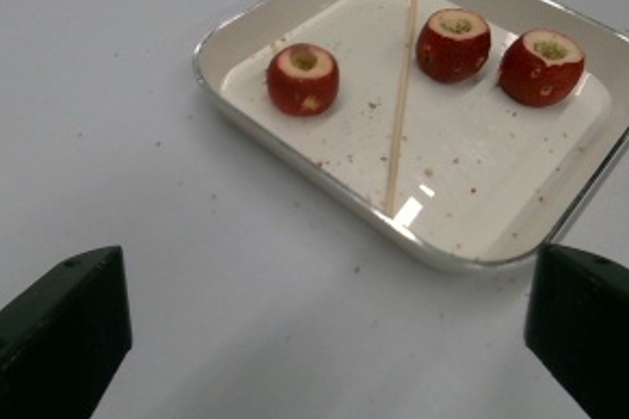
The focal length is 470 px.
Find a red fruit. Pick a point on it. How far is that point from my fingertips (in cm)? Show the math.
Where the fingertips would meet: at (319, 270), depth: about 11.4 cm
Red fruit: at (541, 70), depth: about 18.4 cm
Forward = object depth - fingertip depth = 18.4 - 11.4 = 7.0 cm
Right of the fingertips: about 9.4 cm
Down from the fingertips: about -7.5 cm
Straight-line distance = sqrt(forward^2 + right^2 + down^2) = sqrt(7.0^2 + 9.4^2 + (-7.5)^2) = 13.9 cm
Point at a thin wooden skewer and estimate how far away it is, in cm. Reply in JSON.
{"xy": [392, 176], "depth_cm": 17.7}
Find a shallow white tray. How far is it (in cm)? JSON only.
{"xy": [506, 163], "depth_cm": 18.2}
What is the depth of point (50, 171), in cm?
17.7
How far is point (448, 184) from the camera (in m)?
0.175
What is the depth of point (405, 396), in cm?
13.8
